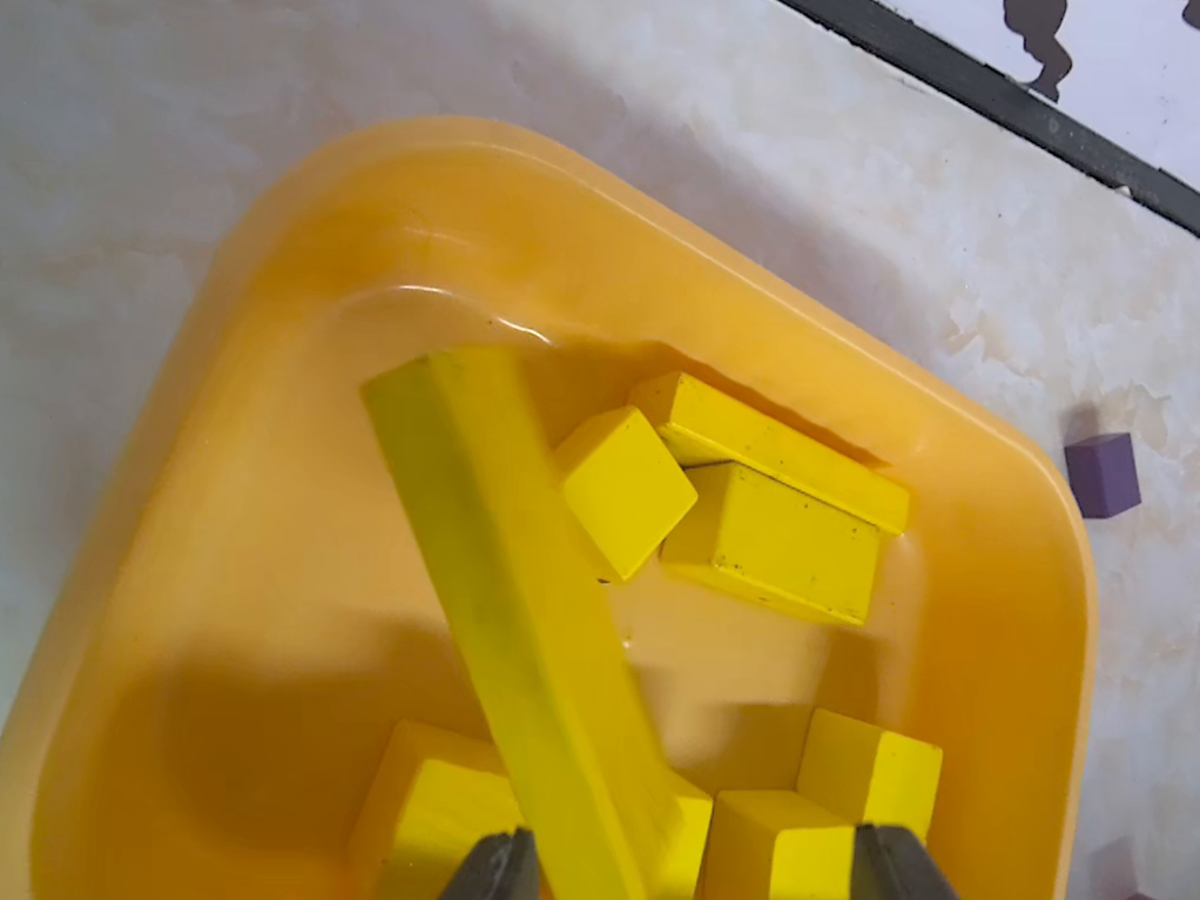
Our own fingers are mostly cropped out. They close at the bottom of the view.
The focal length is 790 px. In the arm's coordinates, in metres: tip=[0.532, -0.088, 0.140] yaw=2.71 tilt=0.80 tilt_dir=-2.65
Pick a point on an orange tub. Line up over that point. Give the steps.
Orange tub: pixel (99, 636)
Spot straight below the gripper: (444, 720)
Offset right in the image ≈ -0.065 m
Offset up in the image ≈ 0.025 m
Image right, in the arm's axes = (cos(yaw), sin(yaw)) = (cos(2.71), sin(2.71)) = (-0.908, 0.418)
Image up, in the arm's axes = (-sin(yaw), cos(yaw)) = (-0.418, -0.908)
Move = offset right · image right + offset up · image up = -0.065 · (-0.908, 0.418) + 0.025 · (-0.418, -0.908) = (0.049, -0.050) m
Target = tip + move = (0.532, -0.088) + (0.049, -0.050) = (0.581, -0.138) m
Distance to move = √(0.049² + (-0.050)²) = 0.070 m
Lined up before the move (within 0.02 m)? 0.070 ≥ 0.02, so no
